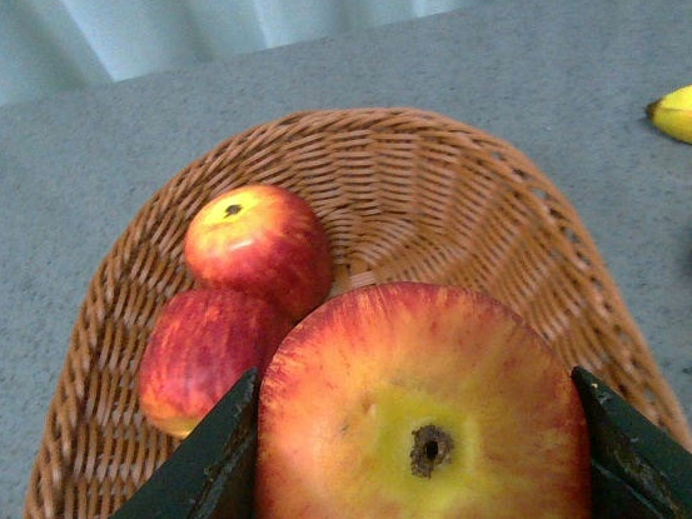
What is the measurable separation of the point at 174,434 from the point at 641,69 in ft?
1.300

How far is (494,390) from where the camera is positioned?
0.080 meters

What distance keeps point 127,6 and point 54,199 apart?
0.613 ft

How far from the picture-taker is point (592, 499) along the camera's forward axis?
83 millimetres

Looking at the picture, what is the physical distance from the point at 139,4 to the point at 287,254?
1.147ft

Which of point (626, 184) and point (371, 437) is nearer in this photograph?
point (371, 437)

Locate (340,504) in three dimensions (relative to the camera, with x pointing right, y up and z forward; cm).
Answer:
(-0.1, -3.8, 7.5)

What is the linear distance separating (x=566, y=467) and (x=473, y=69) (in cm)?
37.8

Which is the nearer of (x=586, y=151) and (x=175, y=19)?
(x=586, y=151)

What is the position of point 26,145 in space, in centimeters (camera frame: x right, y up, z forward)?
(-28.9, 10.3, 46.0)

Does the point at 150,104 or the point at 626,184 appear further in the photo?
the point at 150,104

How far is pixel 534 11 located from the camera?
43.5 centimetres

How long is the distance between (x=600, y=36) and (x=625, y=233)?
0.665 feet

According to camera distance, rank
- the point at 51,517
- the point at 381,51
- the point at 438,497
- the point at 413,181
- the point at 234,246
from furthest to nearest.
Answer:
1. the point at 381,51
2. the point at 413,181
3. the point at 234,246
4. the point at 51,517
5. the point at 438,497

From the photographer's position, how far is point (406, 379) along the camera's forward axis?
0.080m

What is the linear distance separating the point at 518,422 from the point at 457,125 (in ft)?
0.702

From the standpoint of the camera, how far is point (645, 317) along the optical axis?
253 mm

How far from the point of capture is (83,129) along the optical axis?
18.02 inches

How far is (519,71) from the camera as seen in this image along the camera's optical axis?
0.388 metres

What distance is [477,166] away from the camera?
256 mm

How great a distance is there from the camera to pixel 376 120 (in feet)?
0.916

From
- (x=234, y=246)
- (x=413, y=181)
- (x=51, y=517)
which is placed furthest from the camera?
(x=413, y=181)

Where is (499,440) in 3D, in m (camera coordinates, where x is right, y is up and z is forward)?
(0.025, -0.029, 0.078)
